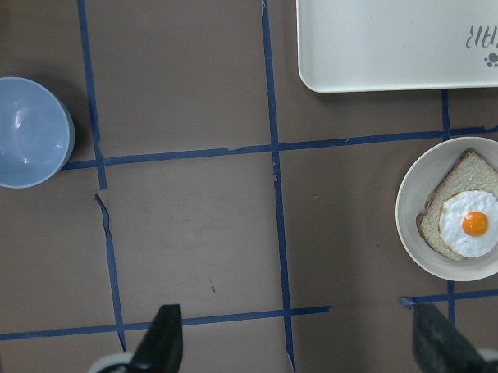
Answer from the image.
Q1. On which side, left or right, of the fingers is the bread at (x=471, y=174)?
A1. Right.

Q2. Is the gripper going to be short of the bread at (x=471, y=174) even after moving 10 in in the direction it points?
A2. Yes.

